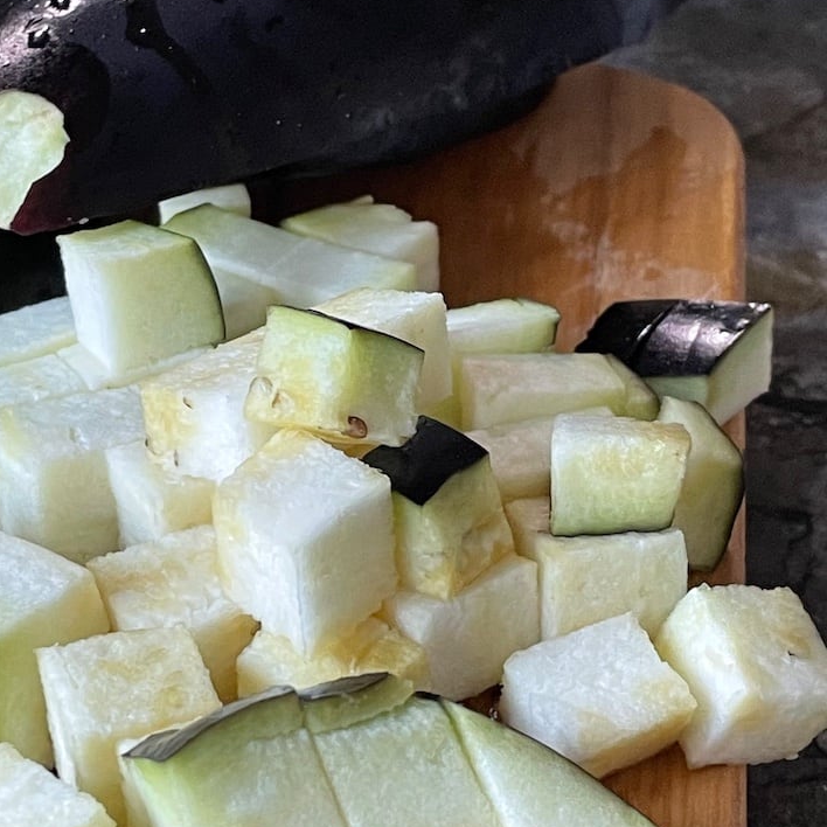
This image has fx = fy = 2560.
1. the white eggplant flesh at (597, 696) how wide
In mm, please.
25 millimetres
2. Depth estimate for the white eggplant flesh at (597, 696), please. In mm, please.
337 millimetres
3. In this picture, how far from the camera is the eggplant half with white flesh at (292, 6), in mm?
419 millimetres
4. How far does the eggplant half with white flesh at (292, 6) sit from the white eggplant flesh at (597, 696), in mm?
138 millimetres
